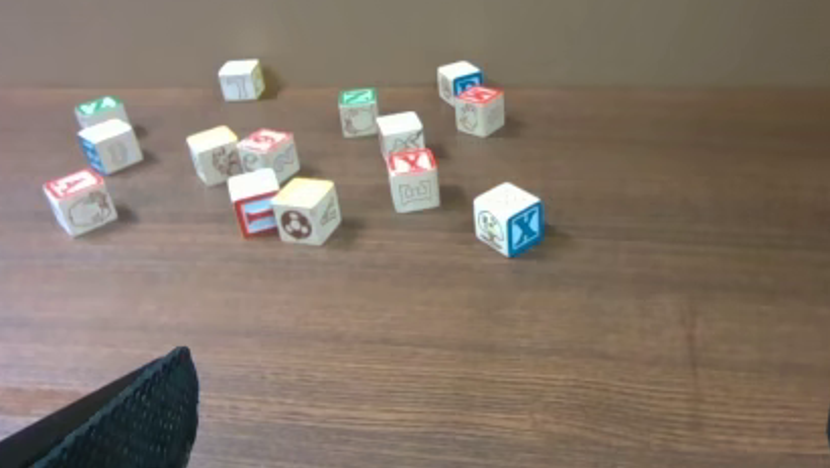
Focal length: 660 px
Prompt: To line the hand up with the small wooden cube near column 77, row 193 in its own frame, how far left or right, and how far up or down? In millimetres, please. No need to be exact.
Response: Left: 294 mm, down: 136 mm.

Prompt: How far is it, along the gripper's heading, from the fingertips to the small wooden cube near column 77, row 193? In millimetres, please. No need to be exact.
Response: Approx. 311 mm.

